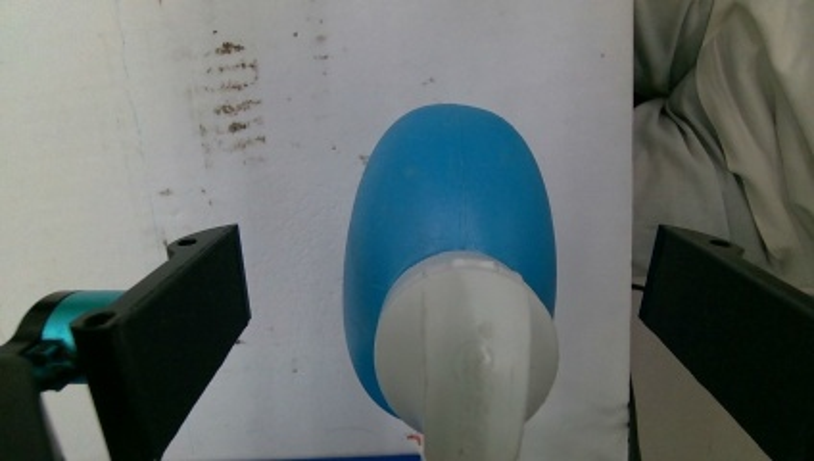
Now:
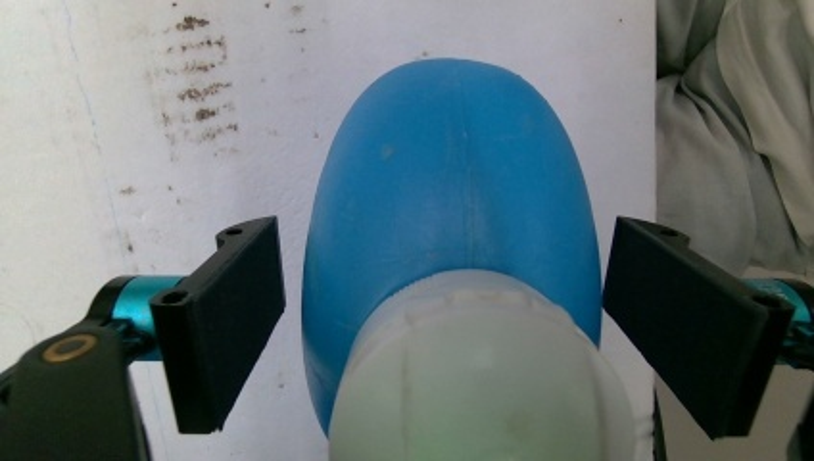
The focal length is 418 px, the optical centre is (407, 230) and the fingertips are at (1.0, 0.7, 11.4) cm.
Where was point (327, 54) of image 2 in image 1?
[346, 78]
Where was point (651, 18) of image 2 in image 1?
[629, 53]
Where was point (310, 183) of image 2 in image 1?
[327, 190]
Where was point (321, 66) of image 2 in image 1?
[341, 88]
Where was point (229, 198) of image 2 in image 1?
[255, 201]
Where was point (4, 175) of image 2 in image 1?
[60, 176]
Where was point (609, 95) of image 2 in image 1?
[591, 120]
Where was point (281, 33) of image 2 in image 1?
[306, 59]
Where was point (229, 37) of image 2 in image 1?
[261, 61]
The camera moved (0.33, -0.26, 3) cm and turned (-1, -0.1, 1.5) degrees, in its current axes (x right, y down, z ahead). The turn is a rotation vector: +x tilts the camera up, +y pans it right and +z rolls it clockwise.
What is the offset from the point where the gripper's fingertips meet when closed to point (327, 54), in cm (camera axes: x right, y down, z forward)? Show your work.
In image 1: (346, 78)
Lens distortion: small
With the camera's turn undone = (346, 78) rotated by (1, 0.1, -1.5) degrees = (342, 71)
Disparity in y = 71 - 54 = 17 px
Pixels from centre = 71 - 230 = -159 px
Depth = (focal length * move down - pixels from centre * move ahead) / disparity = (418 * (-0.26) - (-159) * 3) / 17 = (-108.68 - (-477)) / 17 = 368.32 / 17 = 21.7 cm
Right of the camera = (x - centre x) * depth / focal length = (327 - 407) * 21.7 / 418 = -4.2 cm
Down from the camera = (y - centre y) * depth / focal length = (54 - 230) * 21.7 / 418 = -9.1 cm
From the fingertips = (right, down, depth) - fingertips = (-4.2, -9.1, 21.7) - (1.0, 0.7, 11.4) = (-5.2, -9.8, 10.3) cm
Between the fingers? no
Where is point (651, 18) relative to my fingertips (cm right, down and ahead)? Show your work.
In image 1: (629, 53)
Lens distortion: small
With the camera's turn undone = (629, 53) rotated by (1, 0.1, -1.5) degrees = (627, 38)
Disparity in x = 627 - 651 = -24 px
Pixels from centre = 627 - 407 = 220 px
Depth = (focal length * move right - pixels from centre * move ahead) / disparity = (418 * 0.33 - 220 * 3) / (-24) = (137.94 - 660) / (-24) = -522.06 / (-24) = 21.8 cm
Right of the camera ~ 12.9 cm
Down from the camera ~ -11.2 cm
From the fingertips = (right, down, depth) - fingertips = (12.9, -11.2, 21.8) - (1.0, 0.7, 11.4) = (11.9, -11.9, 10.4) cm
Between the fingers? no
